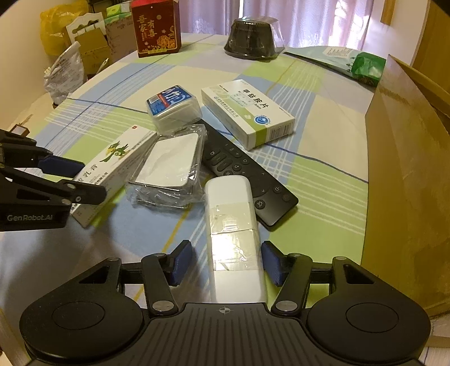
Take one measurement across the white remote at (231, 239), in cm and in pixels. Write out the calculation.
Actual size ~ 3.8 cm
Endpoints: (207, 242), (258, 237)
Size in pixels = sqrt((258 - 207)**2 + (242 - 237)**2) = 51 px
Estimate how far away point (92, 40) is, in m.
0.723
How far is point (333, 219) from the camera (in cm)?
18.2
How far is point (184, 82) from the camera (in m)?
0.329
